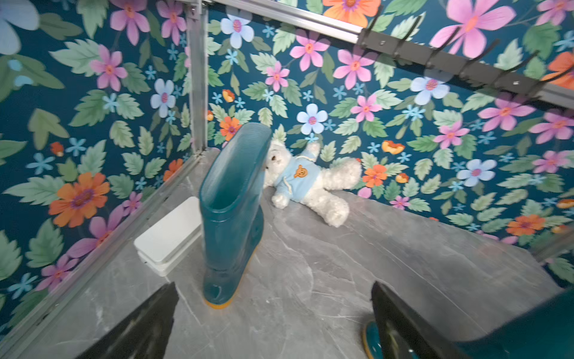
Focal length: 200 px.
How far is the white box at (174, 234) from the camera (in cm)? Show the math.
Actual size ~ 7.7 cm
Endpoints: (160, 219), (187, 249)
Size in pixels = sqrt((187 - 160)**2 + (249 - 219)**2) = 40 px
Distance from the camera = focal length * actual size / size in pixels = 200 * 7.7 / 40 = 38.5 cm
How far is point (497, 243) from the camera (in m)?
0.658
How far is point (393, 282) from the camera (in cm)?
46.1
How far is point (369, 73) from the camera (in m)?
0.509
